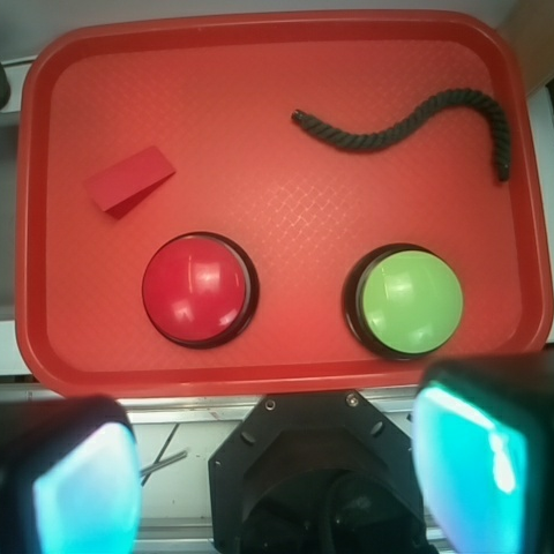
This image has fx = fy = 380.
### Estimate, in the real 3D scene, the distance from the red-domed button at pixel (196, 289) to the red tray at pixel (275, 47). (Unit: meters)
about 0.22 meters

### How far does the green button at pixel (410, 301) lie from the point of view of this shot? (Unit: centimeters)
about 26 centimeters

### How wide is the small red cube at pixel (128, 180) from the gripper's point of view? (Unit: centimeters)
about 3 centimeters

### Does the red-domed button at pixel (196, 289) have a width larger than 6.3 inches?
no

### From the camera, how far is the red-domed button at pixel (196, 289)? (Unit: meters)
about 0.26 meters

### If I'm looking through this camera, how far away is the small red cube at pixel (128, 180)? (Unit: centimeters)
about 29 centimeters

